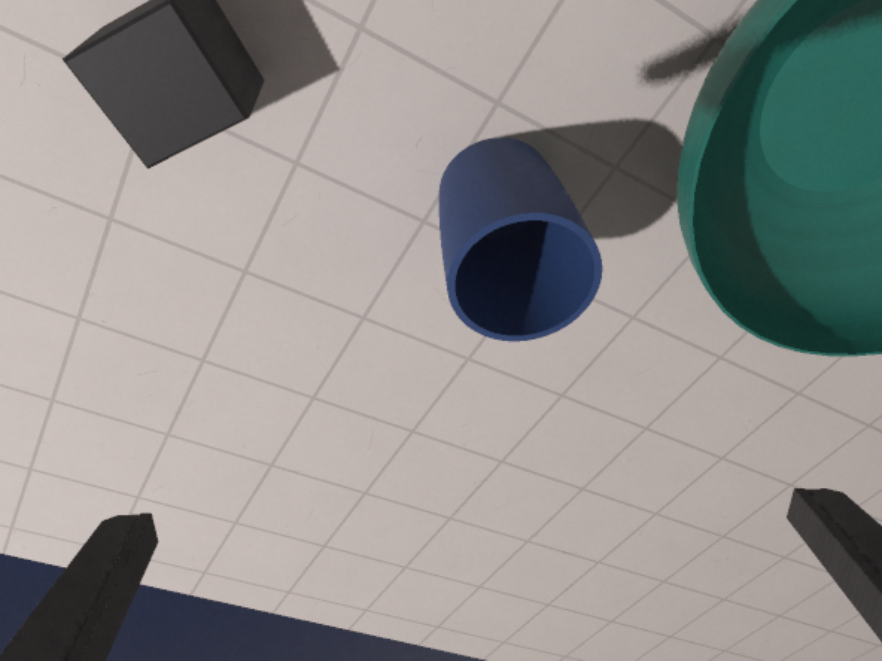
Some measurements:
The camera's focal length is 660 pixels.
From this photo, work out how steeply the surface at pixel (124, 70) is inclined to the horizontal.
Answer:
0 deg
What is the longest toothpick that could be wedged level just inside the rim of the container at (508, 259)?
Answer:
4.6 cm
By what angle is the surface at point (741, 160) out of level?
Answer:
25 deg
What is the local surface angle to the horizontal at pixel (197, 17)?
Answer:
90 deg
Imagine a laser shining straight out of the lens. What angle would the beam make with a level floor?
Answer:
51 deg
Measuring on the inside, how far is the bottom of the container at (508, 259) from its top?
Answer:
6.3 cm
